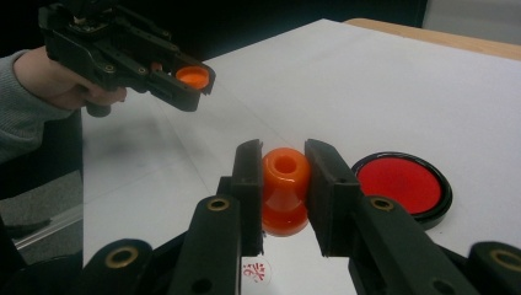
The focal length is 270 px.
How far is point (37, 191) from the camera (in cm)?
136.3
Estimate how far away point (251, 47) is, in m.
0.496
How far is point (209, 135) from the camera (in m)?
0.304
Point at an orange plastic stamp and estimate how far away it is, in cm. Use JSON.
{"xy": [286, 169], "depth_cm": 8.8}
